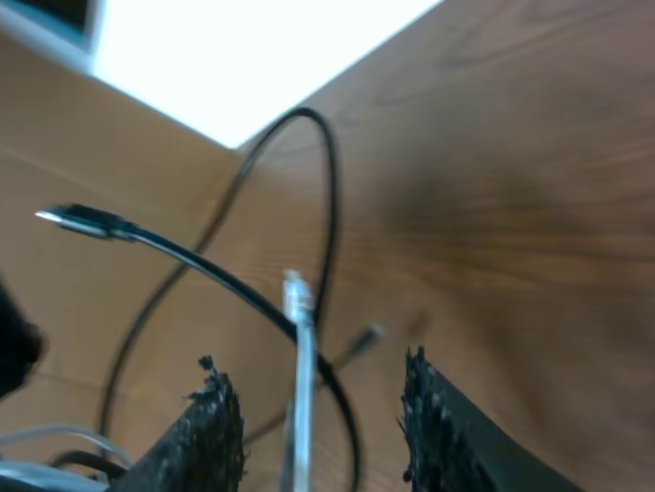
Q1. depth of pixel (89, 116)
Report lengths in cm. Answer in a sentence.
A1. The camera is separated from pixel (89, 116) by 88.5 cm.

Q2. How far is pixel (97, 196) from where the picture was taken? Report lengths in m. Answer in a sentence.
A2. The camera is separated from pixel (97, 196) by 0.889 m.

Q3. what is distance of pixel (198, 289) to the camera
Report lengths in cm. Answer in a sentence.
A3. The distance between the lens and pixel (198, 289) is 82.8 cm.

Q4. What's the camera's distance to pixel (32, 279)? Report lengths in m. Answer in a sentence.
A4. Along the camera's viewing axis, pixel (32, 279) is 0.819 m out.

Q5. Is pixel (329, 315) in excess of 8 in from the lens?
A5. Yes

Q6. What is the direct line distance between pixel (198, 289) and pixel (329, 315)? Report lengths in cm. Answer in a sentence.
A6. The 3D distance between pixel (198, 289) and pixel (329, 315) comes to 46.0 cm.

